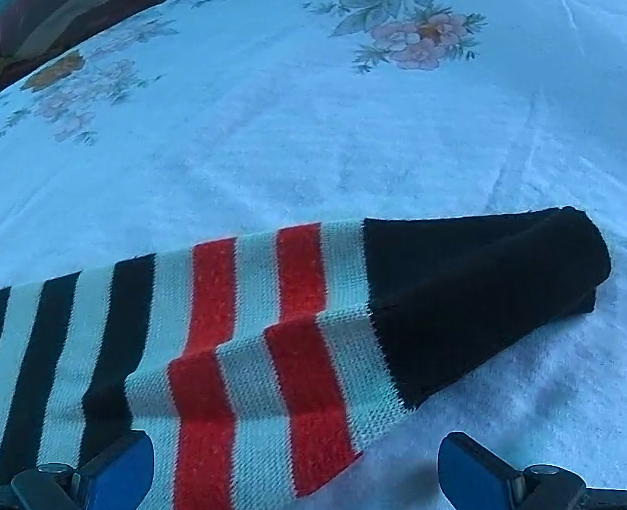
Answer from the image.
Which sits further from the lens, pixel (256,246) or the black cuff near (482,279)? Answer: Pixel (256,246)
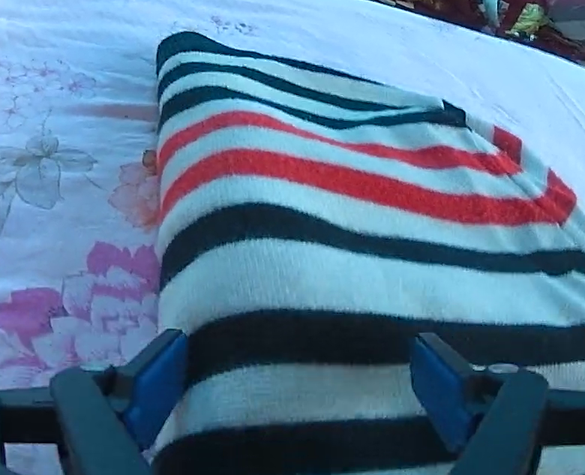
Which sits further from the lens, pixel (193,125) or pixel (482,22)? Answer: Pixel (482,22)
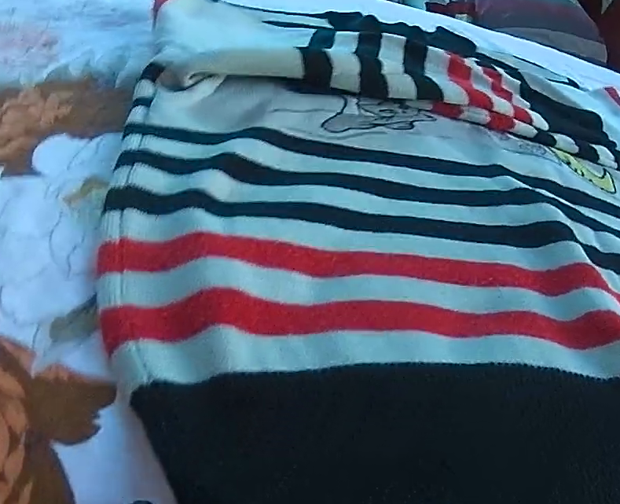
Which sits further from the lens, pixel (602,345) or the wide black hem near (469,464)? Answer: Pixel (602,345)
